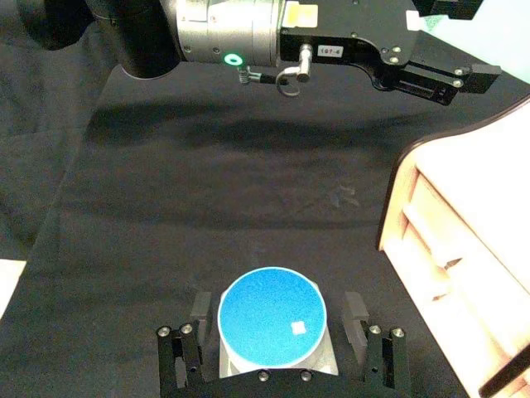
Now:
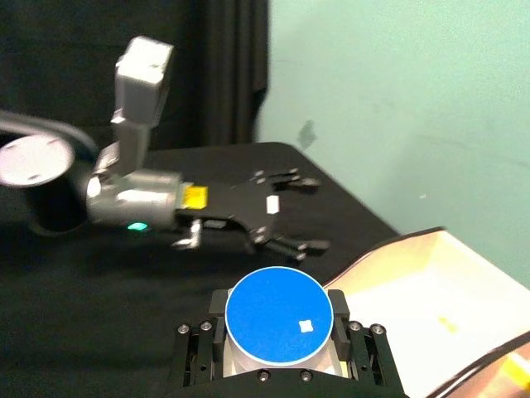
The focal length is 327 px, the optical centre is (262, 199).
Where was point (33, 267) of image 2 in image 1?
[134, 139]
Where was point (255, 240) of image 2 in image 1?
[388, 61]
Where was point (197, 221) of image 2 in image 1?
[307, 47]
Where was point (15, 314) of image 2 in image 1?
[119, 176]
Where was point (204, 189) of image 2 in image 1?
[315, 7]
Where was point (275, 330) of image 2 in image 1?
moved
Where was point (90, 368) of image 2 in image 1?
[188, 226]
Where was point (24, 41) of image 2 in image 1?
out of view
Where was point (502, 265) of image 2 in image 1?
out of view
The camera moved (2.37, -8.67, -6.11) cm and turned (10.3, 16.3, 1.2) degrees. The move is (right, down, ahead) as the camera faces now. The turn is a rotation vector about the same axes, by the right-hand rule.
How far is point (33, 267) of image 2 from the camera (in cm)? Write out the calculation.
In image 1: (134, 139)
Lens distortion: small
Without the rotation = (134, 139) rotated by (-10.3, -16.3, -1.2) degrees = (12, 198)
Disparity in y = 198 - 267 = -69 px
Pixels from centre = 198 - 199 = -1 px
Depth = (focal length × move down - pixels from centre × move ahead) / disparity = (327 × (-8.67) - (-1) × (-6.11)) / (-69) = (-2835.09 - 6.11) / (-69) = -2841.2 / (-69) = 41.2 cm
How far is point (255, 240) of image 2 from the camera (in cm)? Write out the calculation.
In image 1: (388, 61)
Lens distortion: small
Without the rotation = (388, 61) rotated by (-10.3, -16.3, -1.2) degrees = (283, 131)
Disparity in y = 131 - 240 = -109 px
Pixels from centre = 131 - 199 = -68 px
Depth = (focal length × move down - pixels from centre × move ahead) / disparity = (327 × (-8.67) - (-68) × (-6.11)) / (-109) = (-2835.09 - 415.48) / (-109) = -3250.57 / (-109) = 29.8 cm
